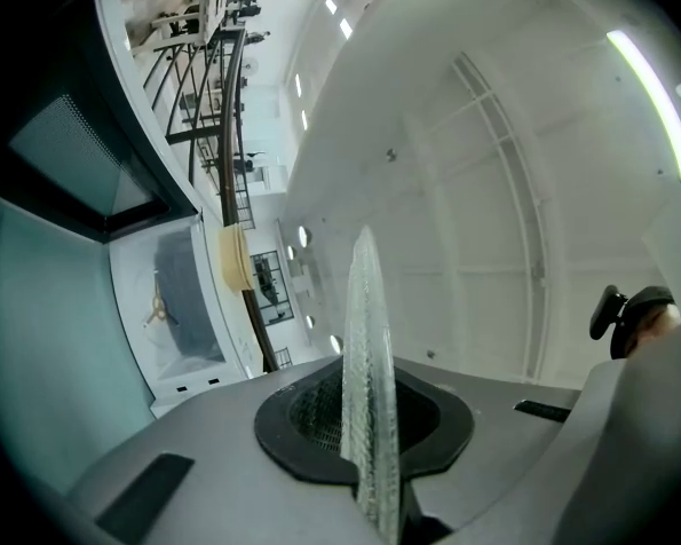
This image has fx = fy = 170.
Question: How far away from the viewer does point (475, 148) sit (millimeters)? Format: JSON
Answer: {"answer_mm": 1485}

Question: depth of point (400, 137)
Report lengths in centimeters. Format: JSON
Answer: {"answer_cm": 232.3}

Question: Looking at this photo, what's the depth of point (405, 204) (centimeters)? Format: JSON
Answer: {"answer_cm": 271.0}

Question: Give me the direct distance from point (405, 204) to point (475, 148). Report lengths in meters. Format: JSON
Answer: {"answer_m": 1.390}

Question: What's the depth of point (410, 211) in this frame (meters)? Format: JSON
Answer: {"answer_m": 2.677}

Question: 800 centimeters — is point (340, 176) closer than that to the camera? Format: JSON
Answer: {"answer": true}

